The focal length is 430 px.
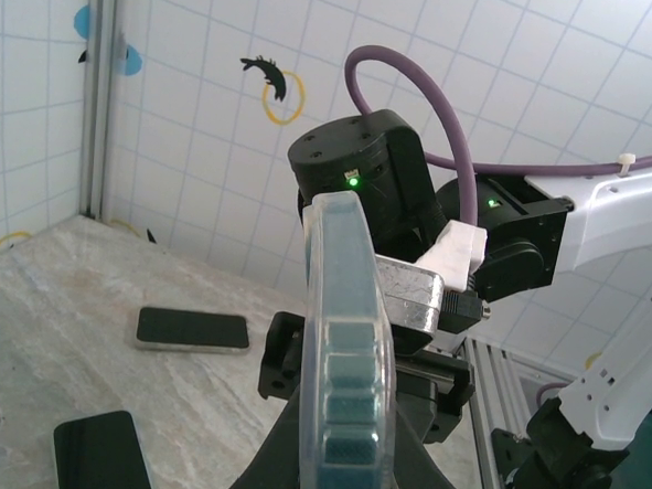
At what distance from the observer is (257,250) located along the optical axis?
2.625 ft

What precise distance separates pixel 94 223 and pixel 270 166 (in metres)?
0.319

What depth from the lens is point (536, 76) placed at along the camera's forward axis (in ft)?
2.006

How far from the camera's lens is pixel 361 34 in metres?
0.628

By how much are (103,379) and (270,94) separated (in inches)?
18.28

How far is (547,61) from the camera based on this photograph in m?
0.602

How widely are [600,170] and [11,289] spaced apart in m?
0.661

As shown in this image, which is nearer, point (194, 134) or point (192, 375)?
point (192, 375)

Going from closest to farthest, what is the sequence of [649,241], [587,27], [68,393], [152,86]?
[649,241] < [68,393] < [587,27] < [152,86]

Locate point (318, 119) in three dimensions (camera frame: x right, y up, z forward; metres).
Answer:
(-0.012, 0.196, 0.687)

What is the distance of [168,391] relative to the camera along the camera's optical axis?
49.8cm

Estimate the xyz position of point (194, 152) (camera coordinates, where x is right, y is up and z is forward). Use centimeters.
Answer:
(-22.3, 15.6, 74.4)

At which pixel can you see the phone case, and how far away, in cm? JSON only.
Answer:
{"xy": [342, 352], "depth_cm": 5.9}

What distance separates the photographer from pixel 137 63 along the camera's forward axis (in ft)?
2.288

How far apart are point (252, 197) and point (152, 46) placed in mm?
277

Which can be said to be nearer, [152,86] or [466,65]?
[466,65]

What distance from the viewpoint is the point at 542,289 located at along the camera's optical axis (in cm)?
73.3

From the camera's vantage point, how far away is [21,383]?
0.452 m
